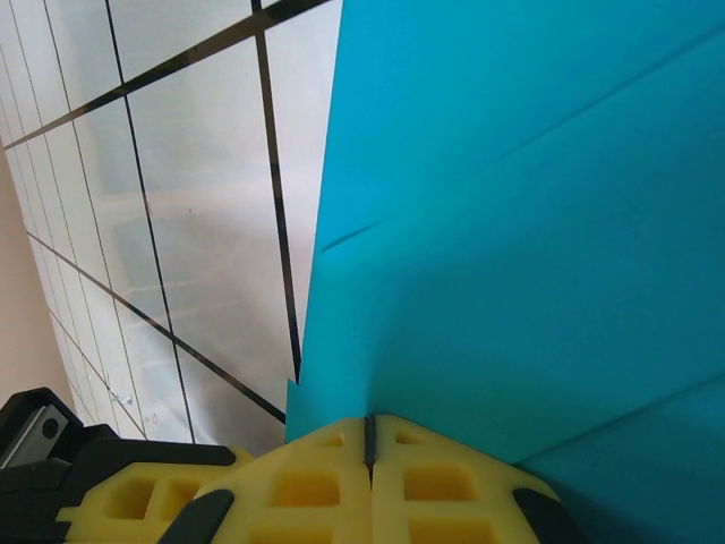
Q1. Say the depth of the paper at [544, 227]. Use cm. Answer in a sentence.
A1. Relative to the camera, the paper at [544, 227] sits at a depth of 5.7cm.

Q2. Say the depth of the spot at [683, 298]. Use cm. Answer in a sentence.
A2. Relative to the camera, the spot at [683, 298] sits at a depth of 4.8cm.

Q3. Say the depth of the spot at [300, 27]. Use cm. Answer in a sentence.
A3. Relative to the camera, the spot at [300, 27] sits at a depth of 8.4cm.

